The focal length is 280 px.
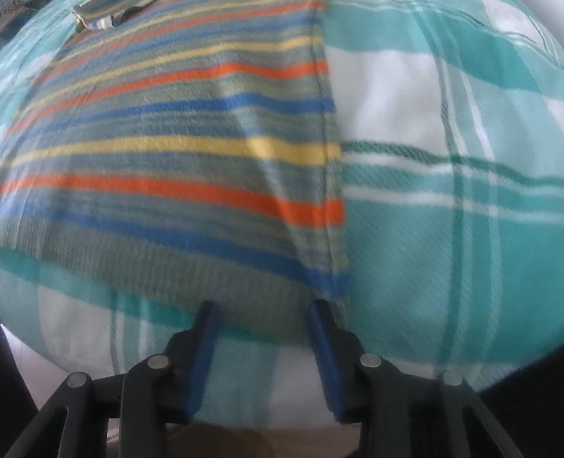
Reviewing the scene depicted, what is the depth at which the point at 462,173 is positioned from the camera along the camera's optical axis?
0.115 meters

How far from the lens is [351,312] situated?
0.112 metres

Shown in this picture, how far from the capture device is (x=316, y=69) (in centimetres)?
14.3

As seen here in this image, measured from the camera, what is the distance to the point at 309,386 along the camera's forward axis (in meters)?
0.112

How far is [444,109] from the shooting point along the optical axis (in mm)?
126

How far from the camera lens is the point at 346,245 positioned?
0.385ft

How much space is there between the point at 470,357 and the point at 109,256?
0.626ft

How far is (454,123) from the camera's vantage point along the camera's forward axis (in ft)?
0.403

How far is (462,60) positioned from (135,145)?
22.6 centimetres

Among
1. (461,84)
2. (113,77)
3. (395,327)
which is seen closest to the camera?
(395,327)

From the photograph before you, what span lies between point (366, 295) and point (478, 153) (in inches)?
3.77

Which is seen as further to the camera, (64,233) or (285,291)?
(64,233)

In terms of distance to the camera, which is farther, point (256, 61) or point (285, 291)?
point (256, 61)

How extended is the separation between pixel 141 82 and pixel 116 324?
0.536 feet

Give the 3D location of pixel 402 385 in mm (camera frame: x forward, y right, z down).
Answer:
(65, 35, 44)

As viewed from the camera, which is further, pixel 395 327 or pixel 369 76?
pixel 369 76

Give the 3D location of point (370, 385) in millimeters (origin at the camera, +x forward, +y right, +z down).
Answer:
(68, 26, 44)

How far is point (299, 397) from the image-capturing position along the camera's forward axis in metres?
0.112

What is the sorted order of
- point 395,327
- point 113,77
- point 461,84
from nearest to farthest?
point 395,327 → point 461,84 → point 113,77

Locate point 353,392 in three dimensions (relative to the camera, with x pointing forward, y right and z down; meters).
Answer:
(0.069, 0.021, 0.046)

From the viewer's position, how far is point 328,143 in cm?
12.9

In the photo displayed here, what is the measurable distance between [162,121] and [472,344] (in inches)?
7.95

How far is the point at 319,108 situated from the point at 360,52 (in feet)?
0.195
